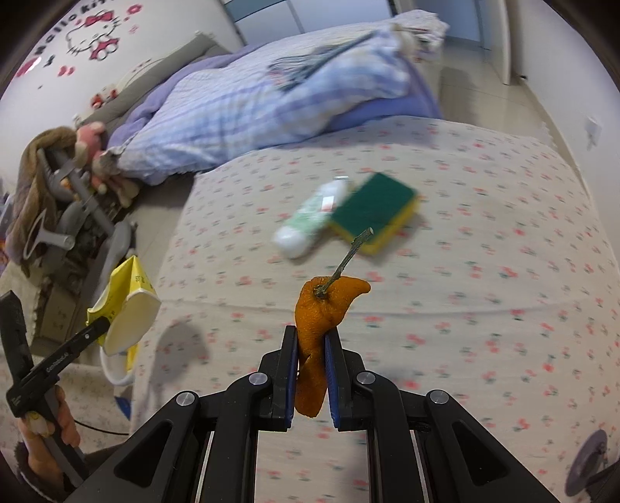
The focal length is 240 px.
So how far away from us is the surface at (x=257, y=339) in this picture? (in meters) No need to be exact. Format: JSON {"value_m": 0.24}
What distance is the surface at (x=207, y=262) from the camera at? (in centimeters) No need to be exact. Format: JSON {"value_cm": 32}
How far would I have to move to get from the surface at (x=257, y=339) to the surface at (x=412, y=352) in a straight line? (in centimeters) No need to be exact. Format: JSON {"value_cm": 16}
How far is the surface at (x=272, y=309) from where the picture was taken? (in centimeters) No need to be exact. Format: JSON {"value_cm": 25}
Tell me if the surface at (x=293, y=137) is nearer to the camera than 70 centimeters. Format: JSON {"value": true}
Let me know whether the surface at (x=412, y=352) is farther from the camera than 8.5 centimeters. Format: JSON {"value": true}
